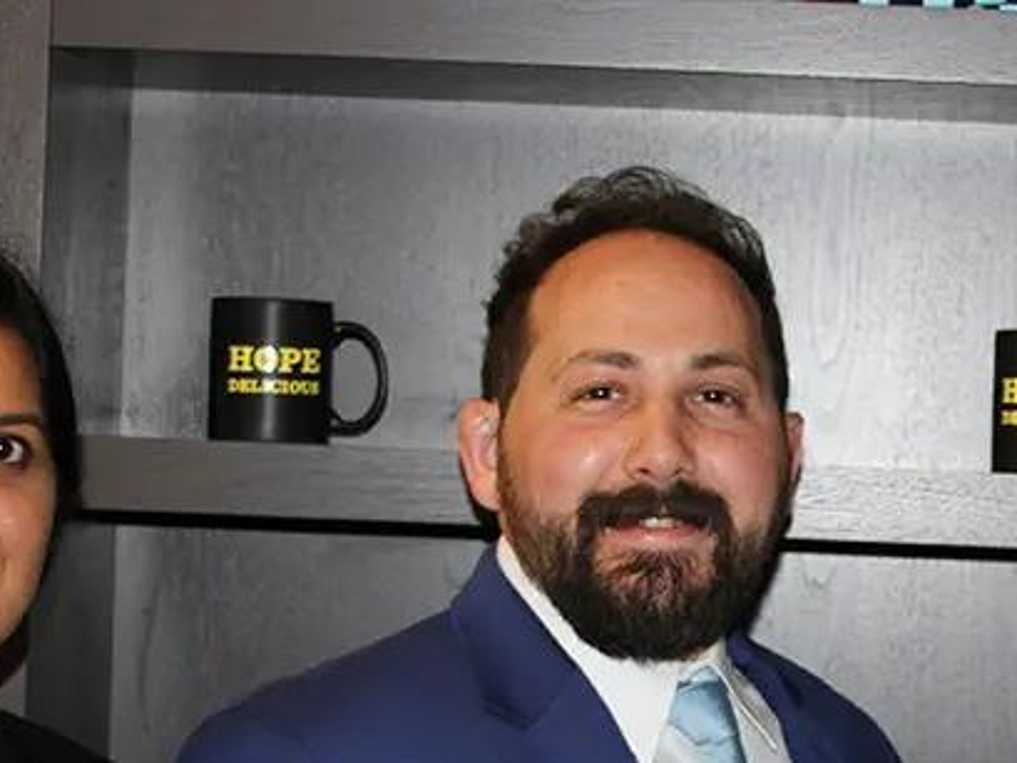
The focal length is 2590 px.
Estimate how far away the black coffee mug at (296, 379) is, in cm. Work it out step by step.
Edges: (207, 372), (390, 373)
Physical size ≈ 19.6 cm
Apparent size = √((390 - 207)² + (373 - 372)²) = 183 px
Depth = focal length · physical size / apparent size = 2590 · 19.6 / 183 = 277.4 cm
